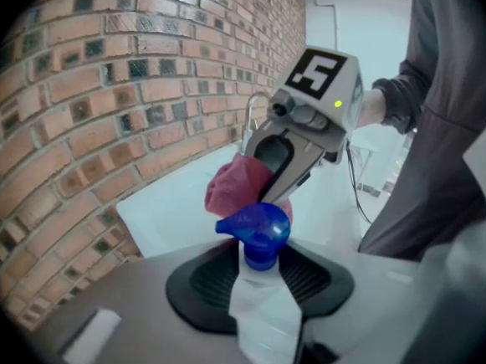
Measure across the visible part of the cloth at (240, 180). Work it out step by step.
Actual span ≈ 7.5 cm
Edge pixels: (217, 214), (256, 159)
Span in pixels = √((256 − 217)² + (214 − 159)²) = 67 px
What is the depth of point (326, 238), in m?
0.233
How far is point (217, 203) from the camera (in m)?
0.126
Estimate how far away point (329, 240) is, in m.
0.228
